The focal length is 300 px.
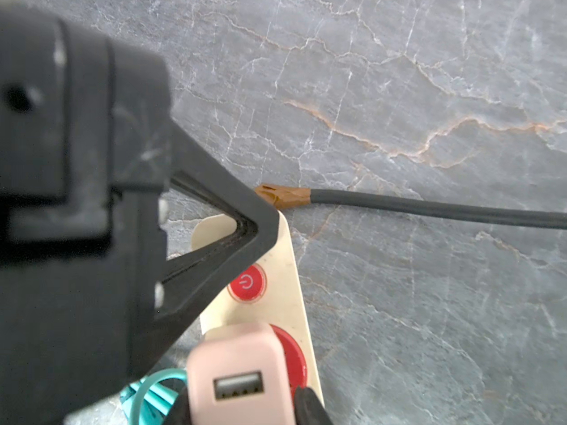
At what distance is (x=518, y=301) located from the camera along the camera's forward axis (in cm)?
16.3

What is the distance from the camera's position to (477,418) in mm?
149

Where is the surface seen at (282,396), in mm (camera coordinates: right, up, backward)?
(-1, -46, -78)

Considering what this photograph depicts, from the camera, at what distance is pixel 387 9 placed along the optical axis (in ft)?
0.664

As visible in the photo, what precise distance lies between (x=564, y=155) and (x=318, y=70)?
0.452 ft

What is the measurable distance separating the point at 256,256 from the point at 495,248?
12.8 cm

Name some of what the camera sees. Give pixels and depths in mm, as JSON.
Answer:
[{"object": "beige power strip", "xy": [287, 254], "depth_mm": 134}, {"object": "pink USB charger", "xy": [238, 410], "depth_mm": 75}]

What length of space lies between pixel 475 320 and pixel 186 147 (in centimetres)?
16.0

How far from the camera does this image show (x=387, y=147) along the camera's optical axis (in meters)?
0.180

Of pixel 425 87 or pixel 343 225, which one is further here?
pixel 425 87

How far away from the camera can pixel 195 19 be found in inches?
7.76

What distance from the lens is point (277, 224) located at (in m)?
0.130

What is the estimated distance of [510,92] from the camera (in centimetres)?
19.1

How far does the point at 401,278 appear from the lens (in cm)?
16.3

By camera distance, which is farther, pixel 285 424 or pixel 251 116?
pixel 251 116

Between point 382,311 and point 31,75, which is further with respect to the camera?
point 382,311

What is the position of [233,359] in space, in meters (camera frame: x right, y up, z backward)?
(-0.014, -0.037, -0.077)

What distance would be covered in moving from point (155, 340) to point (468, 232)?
0.531 feet
